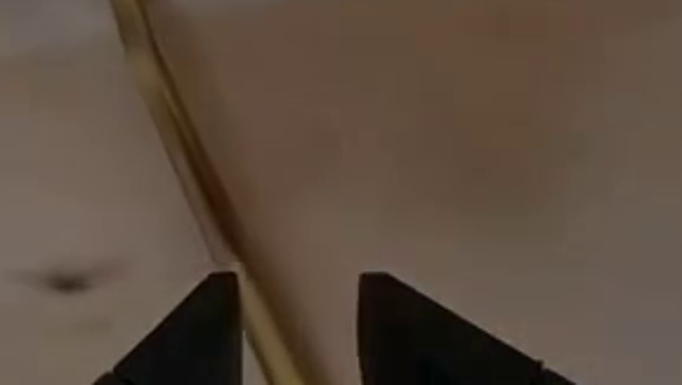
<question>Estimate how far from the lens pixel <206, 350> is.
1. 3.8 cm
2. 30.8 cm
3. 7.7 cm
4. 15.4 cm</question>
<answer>3. 7.7 cm</answer>
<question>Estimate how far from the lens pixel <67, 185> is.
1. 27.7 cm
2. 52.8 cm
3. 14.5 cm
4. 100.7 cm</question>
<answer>3. 14.5 cm</answer>
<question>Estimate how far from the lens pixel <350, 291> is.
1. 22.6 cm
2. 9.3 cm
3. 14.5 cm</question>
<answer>3. 14.5 cm</answer>
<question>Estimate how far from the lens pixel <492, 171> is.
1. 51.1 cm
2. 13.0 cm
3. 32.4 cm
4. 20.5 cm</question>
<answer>2. 13.0 cm</answer>
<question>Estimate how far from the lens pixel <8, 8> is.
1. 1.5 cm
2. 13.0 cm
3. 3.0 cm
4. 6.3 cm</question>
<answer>2. 13.0 cm</answer>
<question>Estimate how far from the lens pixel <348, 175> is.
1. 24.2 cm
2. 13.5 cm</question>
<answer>2. 13.5 cm</answer>
